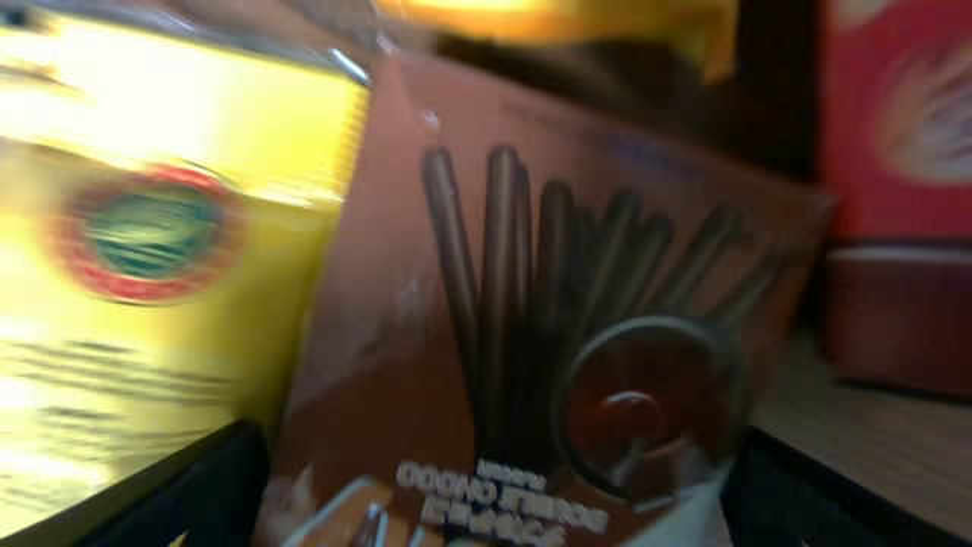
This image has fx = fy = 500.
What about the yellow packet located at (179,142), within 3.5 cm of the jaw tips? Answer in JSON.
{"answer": false}

